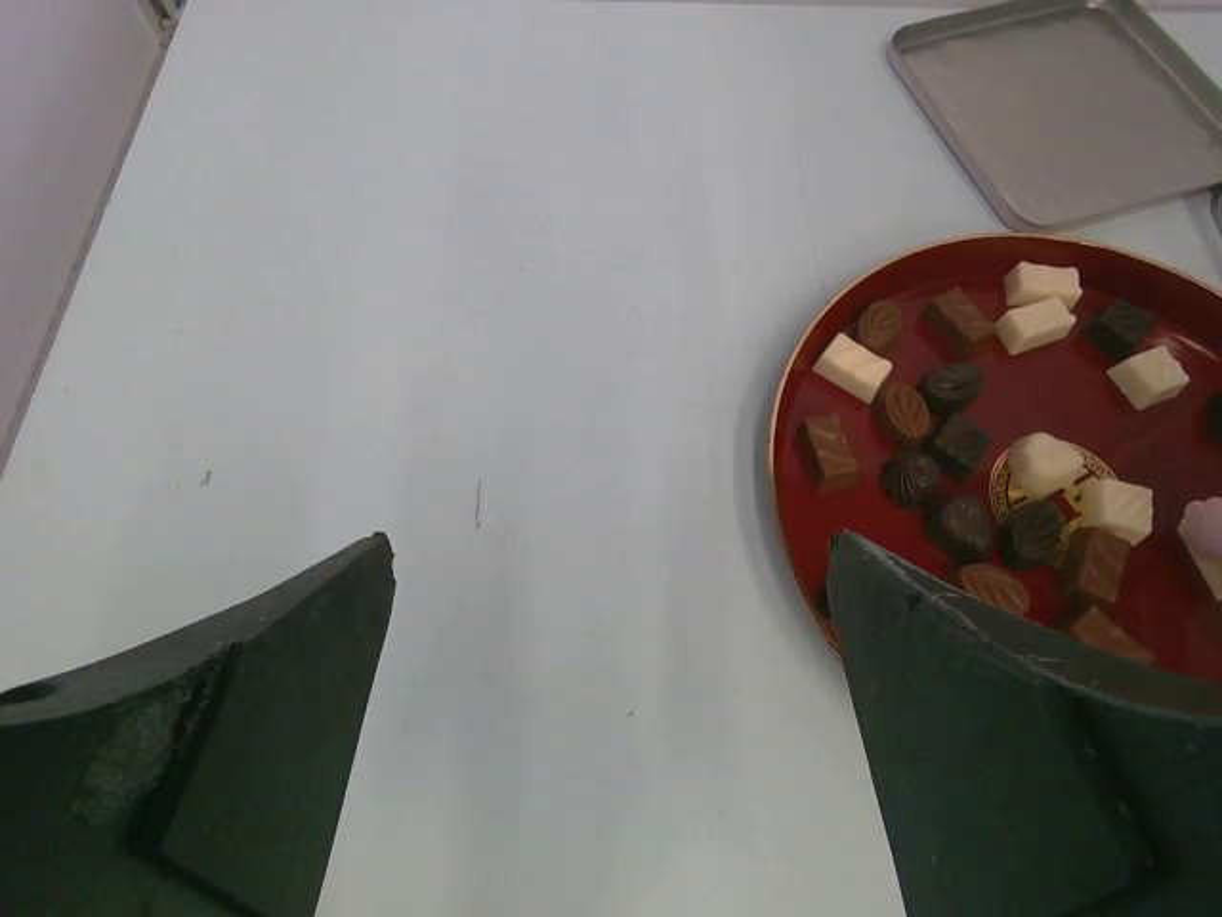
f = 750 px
Does the chocolate located at x=1028, y=539 measure less than 60 millimetres from side to side? -> Yes.
the chocolate located at x=1028, y=539 or the metal tin located at x=1066, y=104 nearer to camera -> chocolate
How far does the camera sit from the red plate located at x=1054, y=390, in millimetres? A rough figure will do. Number only. -> 397
